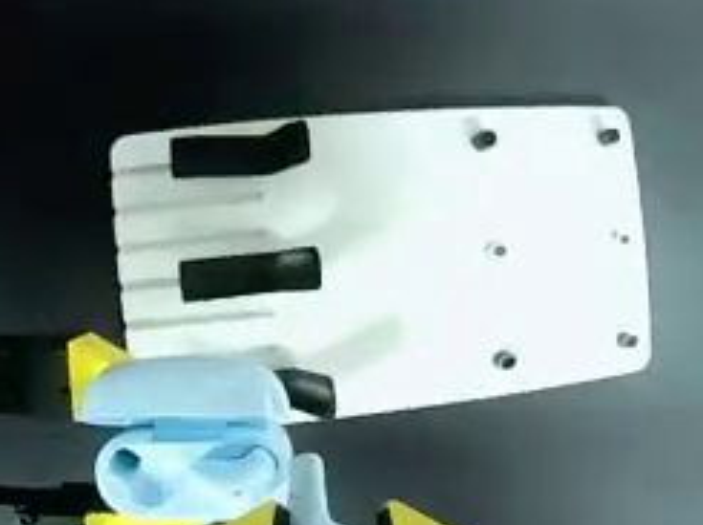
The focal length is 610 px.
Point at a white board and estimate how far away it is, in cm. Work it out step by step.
Pixel: (486, 268)
Edge pixels: (373, 116), (389, 411)
Size in the image = √((389 - 373)² + (411 - 116)²) = 295 px
True size ≈ 15.8 cm
Depth = focal length · true size / size in the image = 610 · 15.8 / 295 = 32.7 cm
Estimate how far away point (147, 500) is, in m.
0.138
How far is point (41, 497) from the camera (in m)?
0.144
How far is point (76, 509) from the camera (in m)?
0.141
